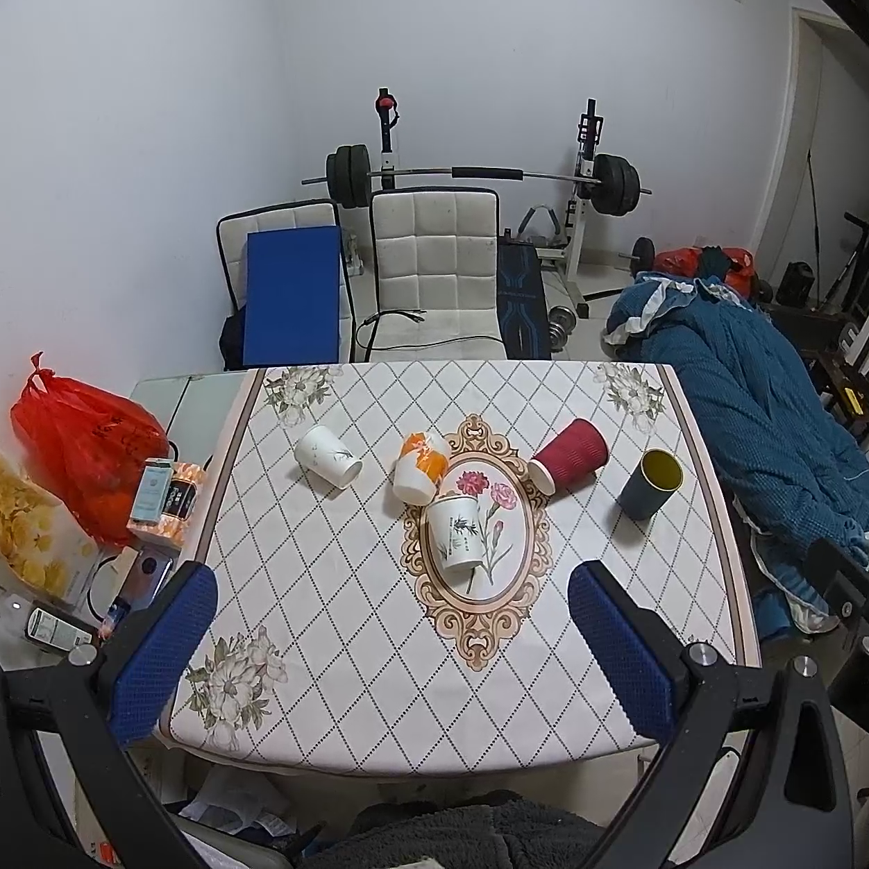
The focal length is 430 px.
the barbell rack depth value: 65.4 in.
breadth of the white cup at 328,457: 2.6 in.
depth at the red plastic bag: 21.5 in.
est. distance the barbell rack at 479,174 to the white cup at 328,457: 66.8 in.
spatial distance the patterned tablecloth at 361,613 to the red ribbed cup at 571,453: 14.4 in.
